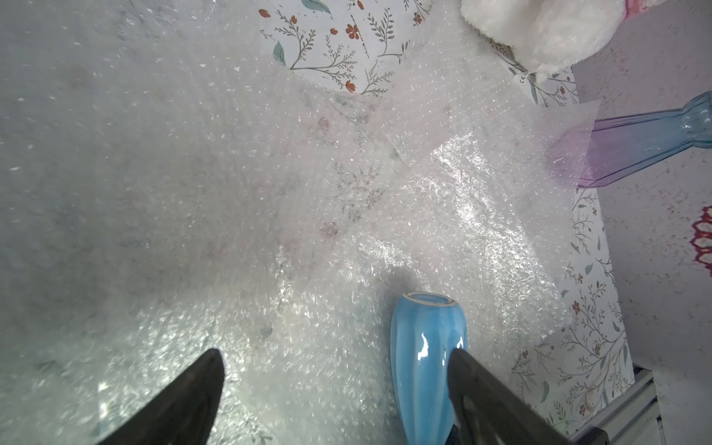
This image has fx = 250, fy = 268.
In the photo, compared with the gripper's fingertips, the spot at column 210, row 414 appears lower.
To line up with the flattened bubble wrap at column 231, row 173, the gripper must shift left.
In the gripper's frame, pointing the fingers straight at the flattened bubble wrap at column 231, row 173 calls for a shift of 8.2cm left and 3.2cm up.
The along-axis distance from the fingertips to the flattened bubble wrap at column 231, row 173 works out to 12.3cm.
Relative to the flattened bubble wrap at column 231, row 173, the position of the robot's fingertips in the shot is lower.
